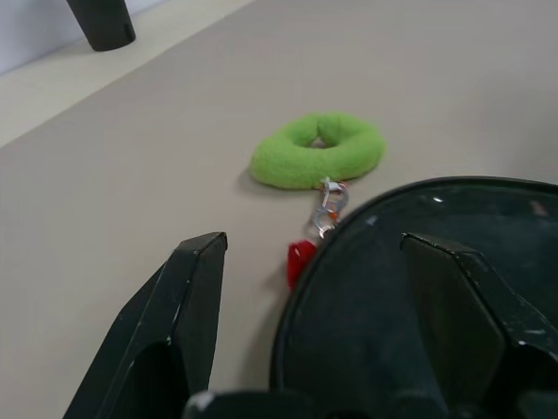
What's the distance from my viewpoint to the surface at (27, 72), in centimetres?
50.0 cm
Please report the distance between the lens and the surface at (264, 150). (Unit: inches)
8.8 in
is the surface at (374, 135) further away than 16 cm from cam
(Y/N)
Y
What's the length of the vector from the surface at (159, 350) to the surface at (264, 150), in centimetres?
17.3 cm
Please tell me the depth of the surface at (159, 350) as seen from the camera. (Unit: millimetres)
61 mm
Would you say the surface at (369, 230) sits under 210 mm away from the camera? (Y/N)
Y
